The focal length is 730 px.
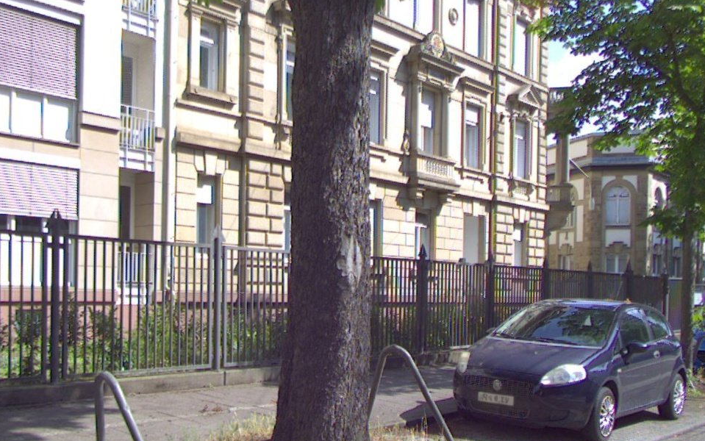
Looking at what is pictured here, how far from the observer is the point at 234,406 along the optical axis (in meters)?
8.30

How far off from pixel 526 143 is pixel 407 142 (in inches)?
321

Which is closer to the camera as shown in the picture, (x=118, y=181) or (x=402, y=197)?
(x=118, y=181)

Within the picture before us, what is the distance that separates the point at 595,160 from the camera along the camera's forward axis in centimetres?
4058

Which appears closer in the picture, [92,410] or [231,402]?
[92,410]

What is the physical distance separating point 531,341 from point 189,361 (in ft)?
15.6

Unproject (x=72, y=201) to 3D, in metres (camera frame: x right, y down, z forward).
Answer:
(-5.88, -0.42, 14.79)

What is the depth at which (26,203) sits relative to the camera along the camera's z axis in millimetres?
13994

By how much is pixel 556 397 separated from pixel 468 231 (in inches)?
824

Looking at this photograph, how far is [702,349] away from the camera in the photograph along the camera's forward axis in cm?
1359

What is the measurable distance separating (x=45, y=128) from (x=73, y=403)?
27.2ft

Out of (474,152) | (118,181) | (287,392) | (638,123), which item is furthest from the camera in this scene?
(474,152)

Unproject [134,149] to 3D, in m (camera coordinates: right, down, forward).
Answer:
(-4.90, -1.56, 16.12)

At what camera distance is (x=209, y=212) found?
18.3m

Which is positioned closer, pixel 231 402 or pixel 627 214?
pixel 231 402

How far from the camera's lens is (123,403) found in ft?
26.4

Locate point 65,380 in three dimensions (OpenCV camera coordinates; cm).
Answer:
(-348, 185, 836)

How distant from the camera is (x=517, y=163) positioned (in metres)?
29.8

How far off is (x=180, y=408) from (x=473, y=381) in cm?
328

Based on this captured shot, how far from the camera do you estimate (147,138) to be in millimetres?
16498

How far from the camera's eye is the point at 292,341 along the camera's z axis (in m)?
5.59

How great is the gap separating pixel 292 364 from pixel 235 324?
549 centimetres

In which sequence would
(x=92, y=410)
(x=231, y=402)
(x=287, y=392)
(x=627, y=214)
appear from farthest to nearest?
(x=627, y=214)
(x=231, y=402)
(x=92, y=410)
(x=287, y=392)
